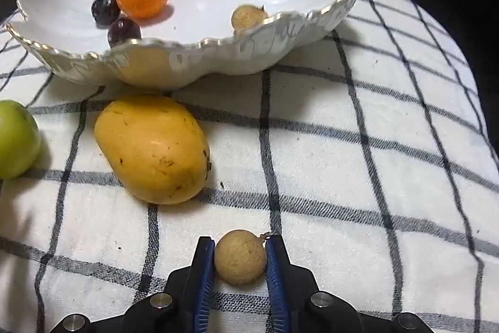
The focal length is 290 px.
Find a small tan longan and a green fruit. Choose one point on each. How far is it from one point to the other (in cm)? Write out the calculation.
Small tan longan: pixel (238, 253), depth ~ 10.9 cm
Green fruit: pixel (7, 135), depth ~ 12.5 cm
Offset in the image plane ~ 14.0 cm
Depth offset = 12.5 - 10.9 = 1.6 cm
Distance = sqrt(offset in the image plane**2 + depth offset**2) = sqrt(14.0**2 + 1.6**2) = 14.1 cm
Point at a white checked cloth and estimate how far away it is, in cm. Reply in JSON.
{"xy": [356, 150], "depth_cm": 16.2}
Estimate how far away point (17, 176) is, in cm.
15.1
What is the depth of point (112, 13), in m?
0.21
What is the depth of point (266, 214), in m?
0.14
